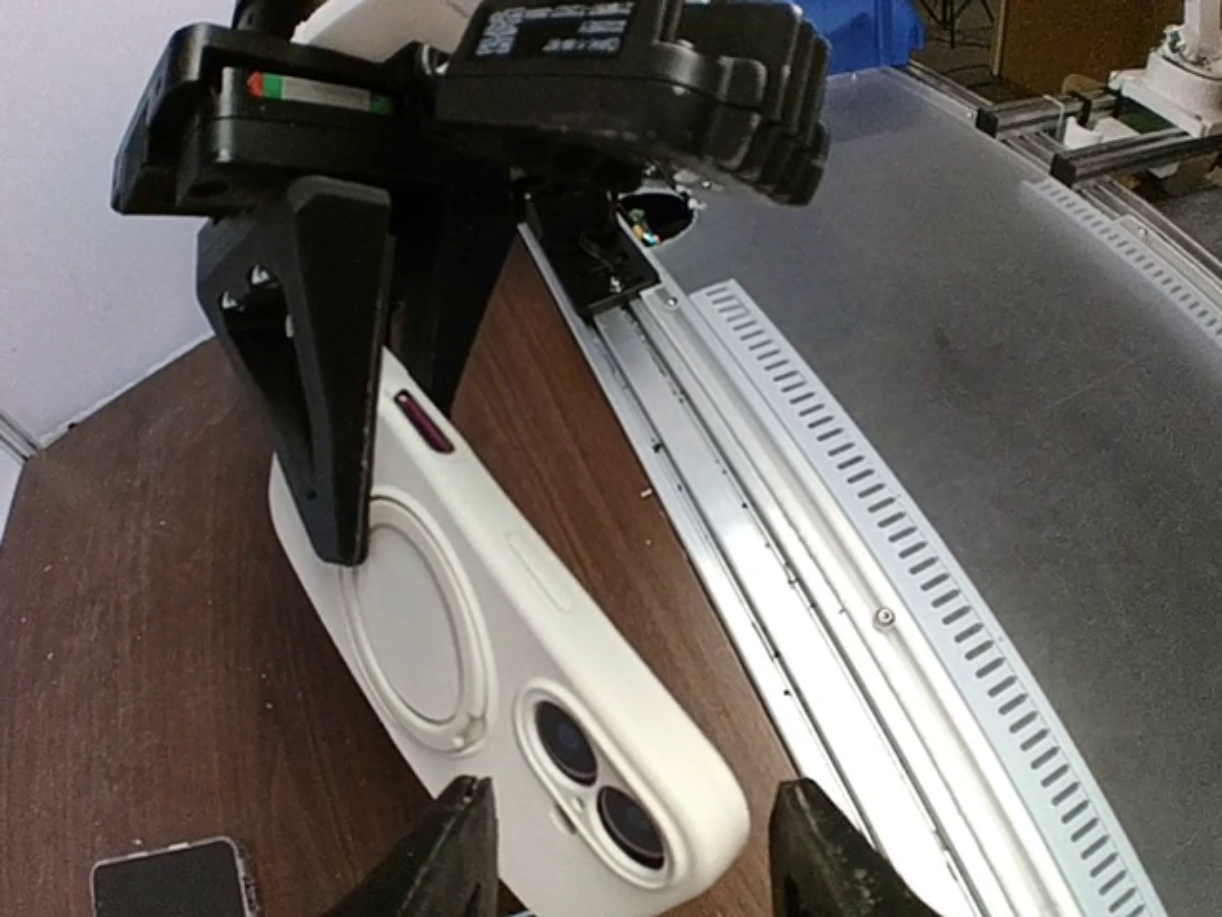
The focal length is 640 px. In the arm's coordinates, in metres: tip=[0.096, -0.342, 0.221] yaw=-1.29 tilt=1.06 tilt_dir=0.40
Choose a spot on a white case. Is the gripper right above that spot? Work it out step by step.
White case: at (461, 629)
Going straight down, the gripper lands at: (635, 812)
Error right in the image ≈ -0.030 m
Error up in the image ≈ 0.030 m
Image right, in the arm's axes = (cos(yaw), sin(yaw)) = (cos(-1.29), sin(-1.29)) = (0.277, -0.961)
Image up, in the arm's axes = (-sin(yaw), cos(yaw)) = (0.961, 0.277)
Move = error right × image right + error up × image up = -0.030 × (0.277, -0.961) + 0.030 × (0.961, 0.277) = (0.021, 0.037) m
New position = tip + move = (0.096, -0.342) + (0.021, 0.037) = (0.117, -0.305) m
Length of the move = √(0.021² + 0.037²) = 0.043 m
Lined up (within 0.02 m)? 0.043 ≥ 0.02, so no
